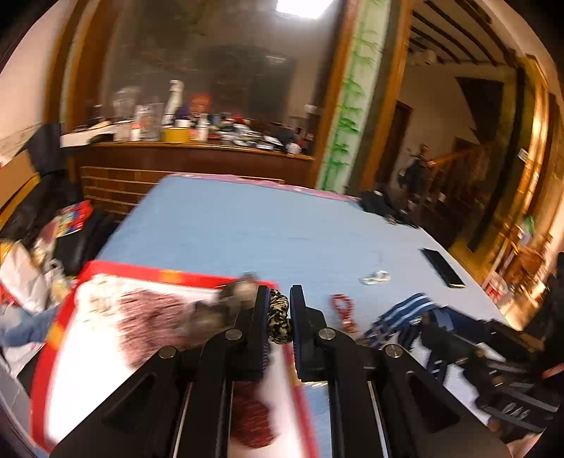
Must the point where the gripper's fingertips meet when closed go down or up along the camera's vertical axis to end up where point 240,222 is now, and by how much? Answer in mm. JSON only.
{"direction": "up", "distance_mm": 64}

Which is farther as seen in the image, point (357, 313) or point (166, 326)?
point (357, 313)

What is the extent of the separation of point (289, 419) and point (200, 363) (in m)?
0.161

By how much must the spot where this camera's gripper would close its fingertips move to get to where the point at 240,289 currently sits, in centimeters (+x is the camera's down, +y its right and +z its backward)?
(2.1, -4.2, -8.8)

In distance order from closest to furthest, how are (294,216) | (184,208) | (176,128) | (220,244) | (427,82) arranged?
(220,244), (184,208), (294,216), (176,128), (427,82)

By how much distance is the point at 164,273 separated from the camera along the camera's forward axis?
242 mm

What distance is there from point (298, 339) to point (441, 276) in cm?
53.5

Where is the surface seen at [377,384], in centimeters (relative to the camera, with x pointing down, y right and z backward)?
(5.6, 3.6, -6.1)

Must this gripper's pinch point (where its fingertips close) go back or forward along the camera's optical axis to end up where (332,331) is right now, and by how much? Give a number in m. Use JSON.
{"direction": "back", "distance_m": 0.051}

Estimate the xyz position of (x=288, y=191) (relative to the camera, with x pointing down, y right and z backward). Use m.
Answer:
(-0.139, 0.026, -0.662)

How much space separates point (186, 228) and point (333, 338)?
1.219 ft

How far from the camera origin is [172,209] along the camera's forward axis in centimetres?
43.1

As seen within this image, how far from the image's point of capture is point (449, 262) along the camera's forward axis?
506 millimetres

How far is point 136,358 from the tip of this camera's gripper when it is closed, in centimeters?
14.5

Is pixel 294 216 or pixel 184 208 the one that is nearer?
pixel 184 208

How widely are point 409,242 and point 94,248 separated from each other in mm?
1143

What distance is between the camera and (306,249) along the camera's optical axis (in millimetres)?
413

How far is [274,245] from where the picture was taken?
404 millimetres

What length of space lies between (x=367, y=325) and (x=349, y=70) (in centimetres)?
100.4

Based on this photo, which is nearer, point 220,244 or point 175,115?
point 220,244

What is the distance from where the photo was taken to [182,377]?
62mm

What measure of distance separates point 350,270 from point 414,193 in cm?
296.3

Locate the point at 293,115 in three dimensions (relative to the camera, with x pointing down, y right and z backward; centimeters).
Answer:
(-52.3, 5.5, -83.6)

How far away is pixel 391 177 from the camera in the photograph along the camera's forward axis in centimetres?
446.6

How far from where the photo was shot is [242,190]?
0.587m

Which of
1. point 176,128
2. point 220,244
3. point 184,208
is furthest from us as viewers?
point 176,128

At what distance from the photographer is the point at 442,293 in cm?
37.4
